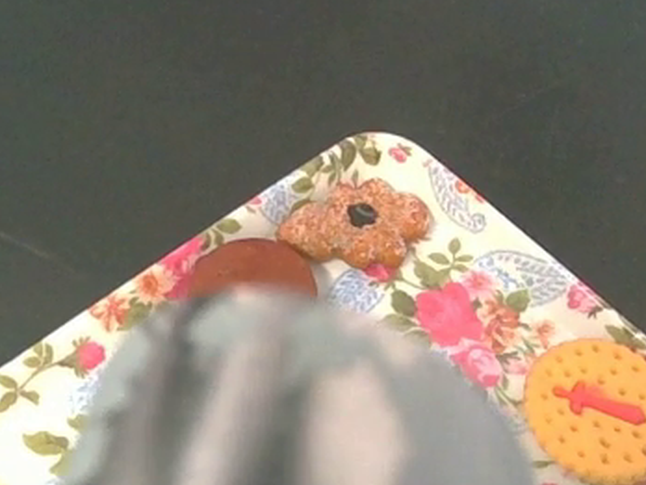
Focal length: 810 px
[request] How far away does the point at (x=587, y=255) sit from the point where this was shot? Tell me briefly.
[reply] 31.1 cm or so.
[request] nearer the camera? the point at (x=546, y=396) or the point at (x=54, y=112)
Tell me briefly.
[reply] The point at (x=546, y=396), I think.
[request] Which of the two, the point at (x=607, y=352) or the point at (x=619, y=54), is further from the camera? Tell me briefly.
[reply] My answer is the point at (x=619, y=54).
[request] The point at (x=609, y=346) is how far from the camera? Tell me briefly.
[reply] It's roughly 27.0 cm from the lens.
[request] how far apart the point at (x=619, y=54) and the point at (x=297, y=251)
Tell me briefly.
[reply] 18.5 cm or so.
[request] Tell me how far into the scene the point at (x=297, y=251) sits, measured from the camera. Tell me briefly.
[reply] That's 29.7 cm.
[request] How far apart are the point at (x=54, y=112) and the point at (x=607, y=352) in real space, point to point? Tell me briefly.
[reply] Close to 23.8 cm.
